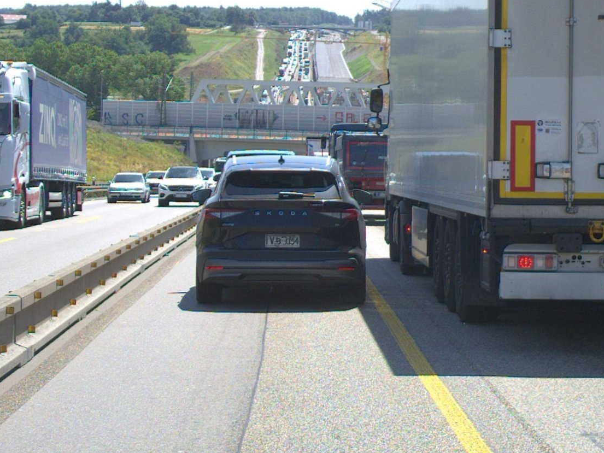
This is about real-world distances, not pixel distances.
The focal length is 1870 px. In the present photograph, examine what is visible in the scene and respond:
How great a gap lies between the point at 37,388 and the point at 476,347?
4143 mm

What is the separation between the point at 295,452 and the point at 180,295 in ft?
37.1

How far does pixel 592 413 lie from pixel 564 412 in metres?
0.25

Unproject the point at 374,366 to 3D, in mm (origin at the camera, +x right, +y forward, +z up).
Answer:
(541, 13956, -1037)

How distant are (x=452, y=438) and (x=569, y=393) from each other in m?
2.33

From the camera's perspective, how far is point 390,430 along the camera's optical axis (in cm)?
1060

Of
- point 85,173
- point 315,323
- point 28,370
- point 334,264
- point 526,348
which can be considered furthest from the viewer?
point 85,173

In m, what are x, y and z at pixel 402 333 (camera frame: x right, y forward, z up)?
(0.90, 16.66, -0.95)

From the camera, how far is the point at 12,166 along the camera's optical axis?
44.6 m

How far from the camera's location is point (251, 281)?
747 inches

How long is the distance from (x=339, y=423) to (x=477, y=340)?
5.26 metres

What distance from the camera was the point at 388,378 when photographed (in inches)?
517

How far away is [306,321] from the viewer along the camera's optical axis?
17.8 m

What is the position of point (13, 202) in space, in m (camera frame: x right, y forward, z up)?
(-6.87, 44.57, 0.57)

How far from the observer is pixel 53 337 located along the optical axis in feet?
48.2

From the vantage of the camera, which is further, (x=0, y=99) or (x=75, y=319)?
(x=0, y=99)

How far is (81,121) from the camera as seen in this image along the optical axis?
54.3m

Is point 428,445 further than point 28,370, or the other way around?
point 28,370

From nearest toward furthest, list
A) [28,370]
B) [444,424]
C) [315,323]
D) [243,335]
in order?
[444,424]
[28,370]
[243,335]
[315,323]

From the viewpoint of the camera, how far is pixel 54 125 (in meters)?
47.7

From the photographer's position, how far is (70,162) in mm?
51217

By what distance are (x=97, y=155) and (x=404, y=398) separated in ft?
153

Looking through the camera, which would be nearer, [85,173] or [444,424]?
[444,424]
